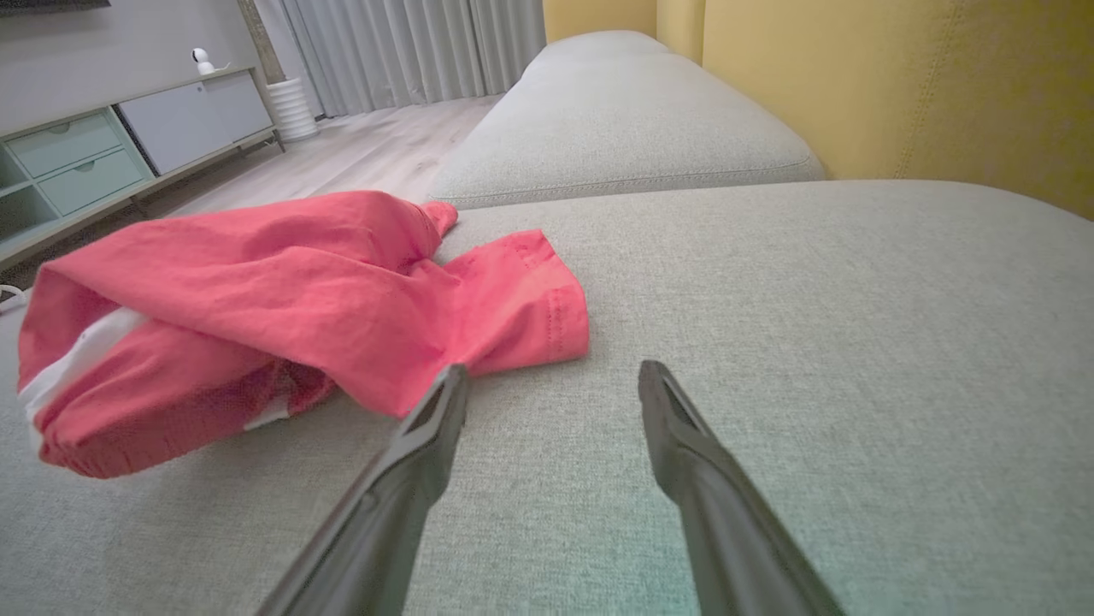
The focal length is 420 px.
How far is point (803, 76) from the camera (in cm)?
60.8
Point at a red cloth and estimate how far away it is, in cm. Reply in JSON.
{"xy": [291, 292], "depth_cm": 16.4}
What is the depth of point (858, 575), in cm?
12.5
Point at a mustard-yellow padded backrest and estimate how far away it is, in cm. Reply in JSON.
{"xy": [928, 88], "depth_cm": 40.6}
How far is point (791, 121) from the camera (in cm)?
64.7
